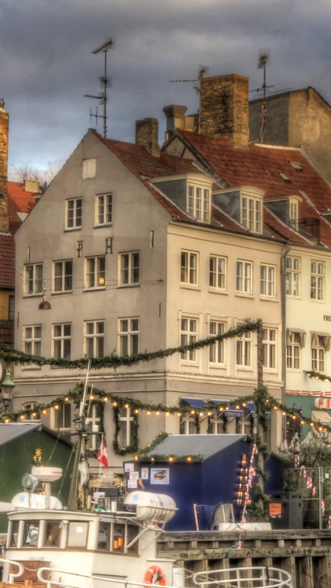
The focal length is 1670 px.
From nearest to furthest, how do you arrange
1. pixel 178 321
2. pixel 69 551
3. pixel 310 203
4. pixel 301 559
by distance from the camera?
pixel 69 551, pixel 301 559, pixel 178 321, pixel 310 203

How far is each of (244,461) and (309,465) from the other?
2803 millimetres

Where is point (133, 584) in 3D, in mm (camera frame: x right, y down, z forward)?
(-633, 5642, 32256)

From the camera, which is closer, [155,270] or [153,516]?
[153,516]

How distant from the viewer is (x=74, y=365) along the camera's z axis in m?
58.3

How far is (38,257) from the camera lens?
66.0 meters

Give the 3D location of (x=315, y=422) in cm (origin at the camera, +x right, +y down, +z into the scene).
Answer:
(481, 413, 5327)

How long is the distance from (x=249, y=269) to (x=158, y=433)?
9.41 metres

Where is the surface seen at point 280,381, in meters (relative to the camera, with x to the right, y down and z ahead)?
(4.51, 3.40, 65.14)

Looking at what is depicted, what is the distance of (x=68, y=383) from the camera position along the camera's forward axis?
6230 cm

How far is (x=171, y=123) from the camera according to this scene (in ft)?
237

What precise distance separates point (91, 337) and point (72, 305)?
1.68 meters

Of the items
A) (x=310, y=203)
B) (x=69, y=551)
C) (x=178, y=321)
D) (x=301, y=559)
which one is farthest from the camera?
(x=310, y=203)

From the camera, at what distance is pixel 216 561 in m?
43.7

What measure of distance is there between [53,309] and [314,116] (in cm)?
1880

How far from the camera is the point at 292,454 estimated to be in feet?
174

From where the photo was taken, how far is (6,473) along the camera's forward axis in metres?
46.6

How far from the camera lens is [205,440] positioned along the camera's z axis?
1992 inches

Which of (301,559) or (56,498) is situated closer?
(56,498)

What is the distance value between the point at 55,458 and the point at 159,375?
12200 mm

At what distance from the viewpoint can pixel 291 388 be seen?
217ft

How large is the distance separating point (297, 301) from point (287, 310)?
82cm

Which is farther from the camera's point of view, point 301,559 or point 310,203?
point 310,203
